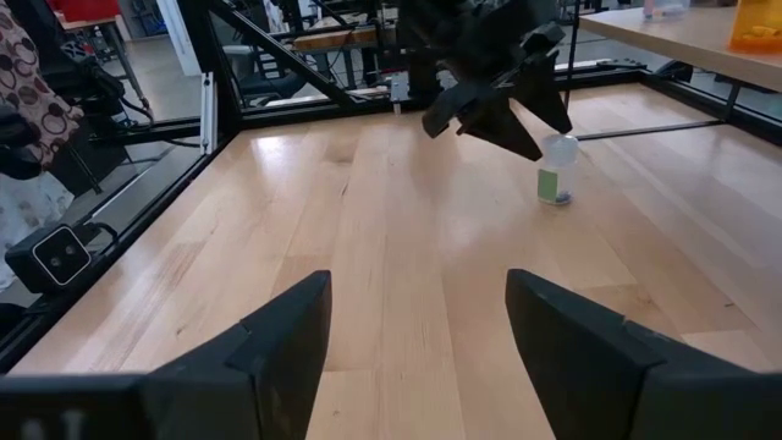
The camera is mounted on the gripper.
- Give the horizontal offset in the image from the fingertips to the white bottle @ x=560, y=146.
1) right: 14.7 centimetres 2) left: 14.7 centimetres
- 1
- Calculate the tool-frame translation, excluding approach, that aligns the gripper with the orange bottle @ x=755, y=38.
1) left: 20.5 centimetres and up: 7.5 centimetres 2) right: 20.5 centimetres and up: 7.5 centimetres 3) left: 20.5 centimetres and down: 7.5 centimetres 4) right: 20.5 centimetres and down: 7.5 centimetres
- 2
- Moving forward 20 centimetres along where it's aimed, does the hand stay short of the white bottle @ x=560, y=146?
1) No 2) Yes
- 2
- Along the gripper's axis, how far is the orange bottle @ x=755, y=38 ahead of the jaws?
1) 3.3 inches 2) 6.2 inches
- 2
